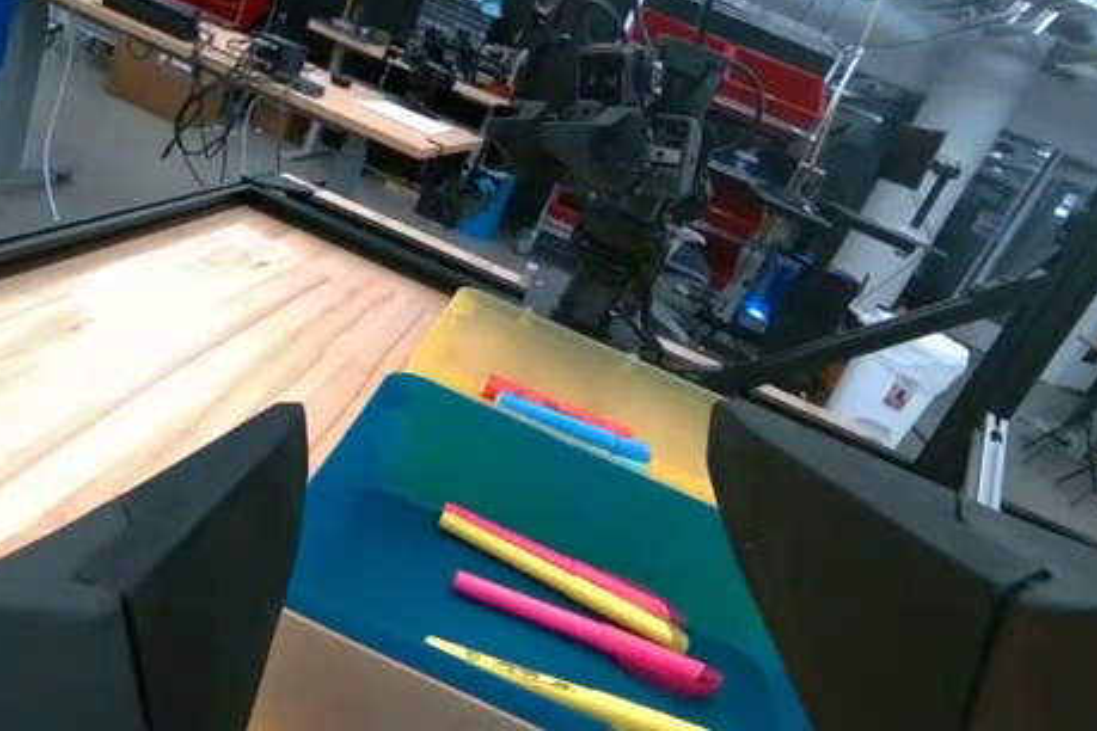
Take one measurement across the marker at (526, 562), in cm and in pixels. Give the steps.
Physical size ≈ 14.0 cm
Opposite edges: (440, 517), (686, 646)
Size in the image = √((686 - 440)² + (646 - 517)²) = 278 px
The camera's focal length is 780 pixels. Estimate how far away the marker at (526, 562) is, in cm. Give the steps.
Distance from the camera = focal length · physical size / size in the image = 780 · 14.0 / 278 = 39.3 cm
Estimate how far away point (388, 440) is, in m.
0.423
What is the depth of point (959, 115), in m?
4.282
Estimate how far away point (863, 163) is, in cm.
420.5
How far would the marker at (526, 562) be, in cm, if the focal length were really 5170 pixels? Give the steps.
Distance from the camera = focal length · physical size / size in the image = 5170 · 14.0 / 278 = 260.4 cm
